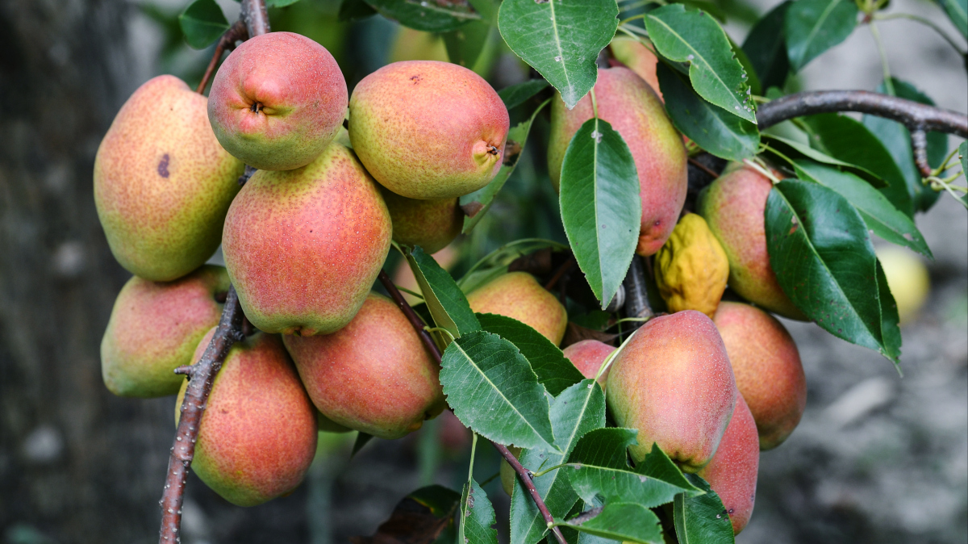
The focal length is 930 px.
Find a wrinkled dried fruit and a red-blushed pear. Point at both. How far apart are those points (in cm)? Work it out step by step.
Wrinkled dried fruit: pixel (691, 267), depth: about 39.5 cm
Red-blushed pear: pixel (164, 182), depth: about 37.8 cm
Difference in the image plane: about 22.0 cm
Depth difference = 39.5 - 37.8 = 1.7 cm
Total distance = sqrt(difference in the image plane^2 + depth difference^2) = sqrt(22.0^2 + 1.7^2) = 22.1 cm
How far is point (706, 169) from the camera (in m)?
0.439
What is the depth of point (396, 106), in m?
0.333
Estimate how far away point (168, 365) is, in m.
0.402
